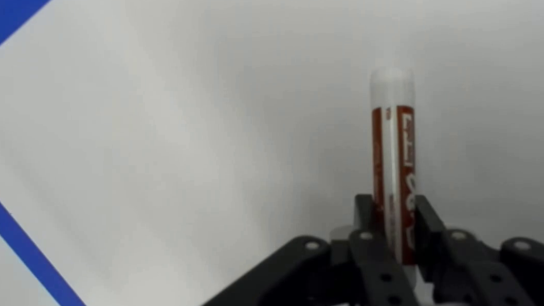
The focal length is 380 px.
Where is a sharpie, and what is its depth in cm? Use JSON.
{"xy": [393, 136], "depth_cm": 15.0}
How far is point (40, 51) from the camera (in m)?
0.206
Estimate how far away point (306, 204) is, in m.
0.204
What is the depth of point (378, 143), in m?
0.154
